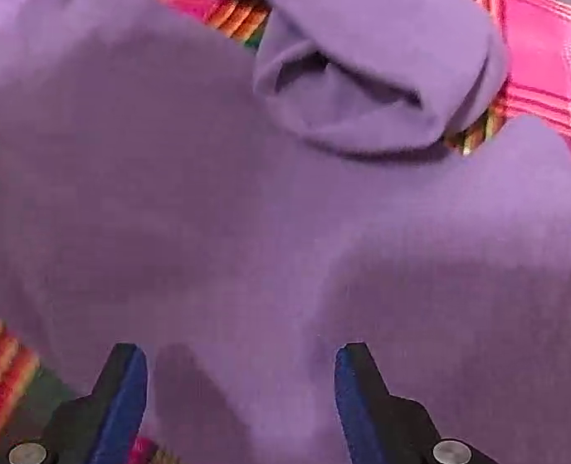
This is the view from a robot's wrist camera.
From the camera, how far is pixel x=265, y=204? -> 19.5 cm.
Which is the more distant of pixel x=459, y=62 and pixel x=193, y=33? -> Pixel x=193, y=33.
If I drew a straight line from pixel x=193, y=33 to pixel x=265, y=204, how long would it be? -> 11.7 cm.
